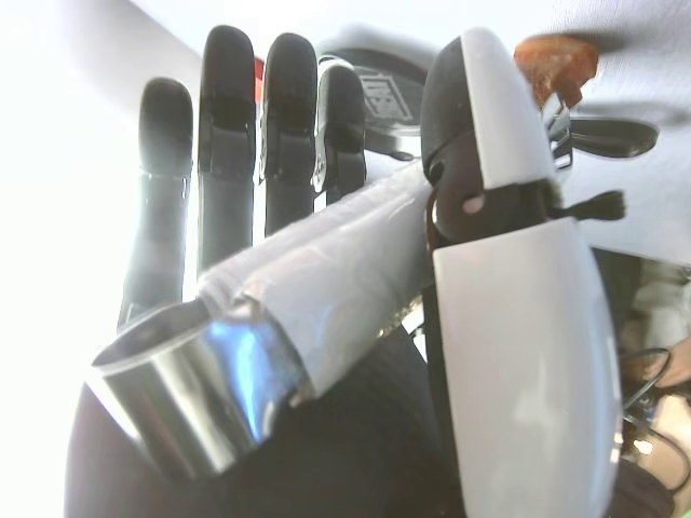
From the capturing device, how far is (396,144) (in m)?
0.336

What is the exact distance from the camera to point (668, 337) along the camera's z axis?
2.996 ft

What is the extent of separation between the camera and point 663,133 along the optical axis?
232mm

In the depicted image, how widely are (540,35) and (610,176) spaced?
19.8 centimetres

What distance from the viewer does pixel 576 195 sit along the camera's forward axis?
0.381 meters

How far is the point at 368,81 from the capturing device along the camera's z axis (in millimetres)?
270

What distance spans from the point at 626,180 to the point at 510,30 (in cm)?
22.0

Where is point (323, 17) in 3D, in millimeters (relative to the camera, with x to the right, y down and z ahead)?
(-16, -176, 226)

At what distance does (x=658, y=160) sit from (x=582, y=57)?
162 mm

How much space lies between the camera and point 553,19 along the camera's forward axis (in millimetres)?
173

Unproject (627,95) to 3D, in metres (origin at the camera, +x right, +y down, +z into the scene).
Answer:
(0.179, -0.117, 0.208)

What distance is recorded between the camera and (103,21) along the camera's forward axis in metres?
0.268

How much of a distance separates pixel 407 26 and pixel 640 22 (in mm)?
124

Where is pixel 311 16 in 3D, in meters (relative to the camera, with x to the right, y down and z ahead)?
(-0.025, -0.179, 0.229)

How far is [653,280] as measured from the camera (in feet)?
2.968

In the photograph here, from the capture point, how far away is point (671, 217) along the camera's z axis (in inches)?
14.27
